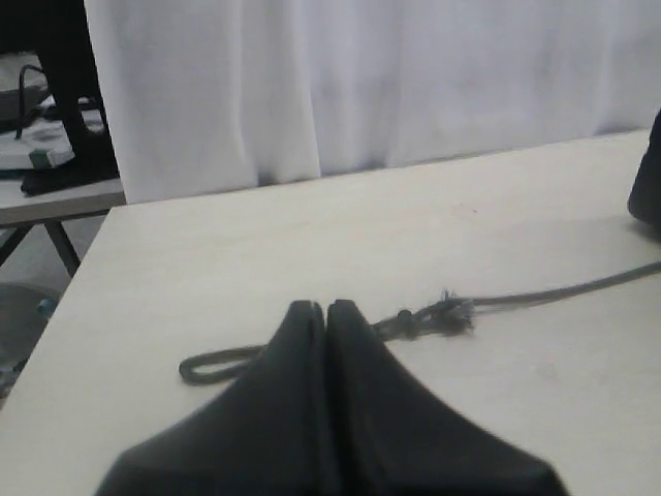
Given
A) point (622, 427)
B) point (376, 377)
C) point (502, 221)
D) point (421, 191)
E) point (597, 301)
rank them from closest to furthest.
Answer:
point (376, 377)
point (622, 427)
point (597, 301)
point (502, 221)
point (421, 191)

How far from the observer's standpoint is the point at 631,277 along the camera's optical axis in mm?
452

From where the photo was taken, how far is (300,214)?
62.0cm

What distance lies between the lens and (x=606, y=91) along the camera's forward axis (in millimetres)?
701

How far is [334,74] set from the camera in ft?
2.08

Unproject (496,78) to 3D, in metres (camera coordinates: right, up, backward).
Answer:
(0.218, 0.191, -0.666)

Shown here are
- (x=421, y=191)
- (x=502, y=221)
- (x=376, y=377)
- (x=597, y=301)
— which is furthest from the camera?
(x=421, y=191)

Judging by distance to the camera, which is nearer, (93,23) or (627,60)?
(93,23)

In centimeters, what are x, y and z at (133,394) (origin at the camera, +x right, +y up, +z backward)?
(-14.8, -12.8, -38.9)

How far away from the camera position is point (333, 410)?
97 mm

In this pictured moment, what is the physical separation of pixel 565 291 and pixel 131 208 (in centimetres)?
53.3

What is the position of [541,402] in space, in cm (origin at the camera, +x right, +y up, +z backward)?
(14.4, -12.0, -34.7)

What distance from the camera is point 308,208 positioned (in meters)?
0.63

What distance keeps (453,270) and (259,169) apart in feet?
1.05

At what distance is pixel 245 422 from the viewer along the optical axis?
6.5 centimetres

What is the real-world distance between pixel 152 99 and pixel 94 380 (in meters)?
0.35

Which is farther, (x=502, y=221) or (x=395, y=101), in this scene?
(x=395, y=101)

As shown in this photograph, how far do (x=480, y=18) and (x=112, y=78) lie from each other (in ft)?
1.46

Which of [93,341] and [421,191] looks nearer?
[93,341]

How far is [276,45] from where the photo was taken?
605mm

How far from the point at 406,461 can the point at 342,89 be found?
0.62 metres

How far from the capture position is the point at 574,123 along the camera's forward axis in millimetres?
719

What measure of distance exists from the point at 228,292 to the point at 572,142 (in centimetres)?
53.6
